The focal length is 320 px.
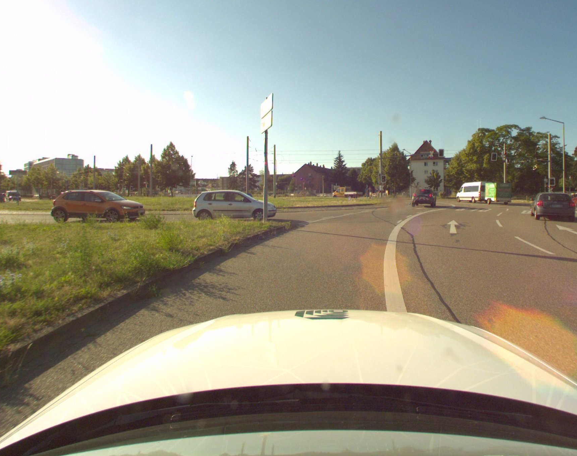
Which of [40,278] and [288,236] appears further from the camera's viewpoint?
[288,236]

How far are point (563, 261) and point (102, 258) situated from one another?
9406 millimetres

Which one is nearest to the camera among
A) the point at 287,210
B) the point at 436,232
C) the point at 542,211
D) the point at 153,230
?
the point at 153,230

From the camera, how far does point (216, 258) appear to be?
7096 millimetres

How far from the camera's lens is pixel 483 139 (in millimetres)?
50559

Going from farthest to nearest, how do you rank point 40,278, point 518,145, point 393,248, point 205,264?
point 518,145 > point 393,248 > point 205,264 > point 40,278

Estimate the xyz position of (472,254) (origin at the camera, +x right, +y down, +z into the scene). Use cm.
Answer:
(447, 64, 761)

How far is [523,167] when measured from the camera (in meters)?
58.7

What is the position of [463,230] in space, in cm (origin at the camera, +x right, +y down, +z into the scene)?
(668, 10, 1192)

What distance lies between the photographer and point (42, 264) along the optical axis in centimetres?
572

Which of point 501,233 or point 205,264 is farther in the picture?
point 501,233

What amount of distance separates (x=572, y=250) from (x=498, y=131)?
5720 cm

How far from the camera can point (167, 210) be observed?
21208 millimetres

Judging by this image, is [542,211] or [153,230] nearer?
[153,230]

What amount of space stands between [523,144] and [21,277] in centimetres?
6574

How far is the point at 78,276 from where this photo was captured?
15.9ft

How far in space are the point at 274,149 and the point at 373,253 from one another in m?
46.6

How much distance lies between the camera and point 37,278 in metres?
4.81

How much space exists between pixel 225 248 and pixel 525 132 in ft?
212

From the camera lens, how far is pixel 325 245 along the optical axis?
28.5 feet

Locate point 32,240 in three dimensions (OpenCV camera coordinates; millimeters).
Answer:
(-6018, 225, 8357)

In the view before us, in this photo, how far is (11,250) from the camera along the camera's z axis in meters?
6.14

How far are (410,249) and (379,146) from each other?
33.3m
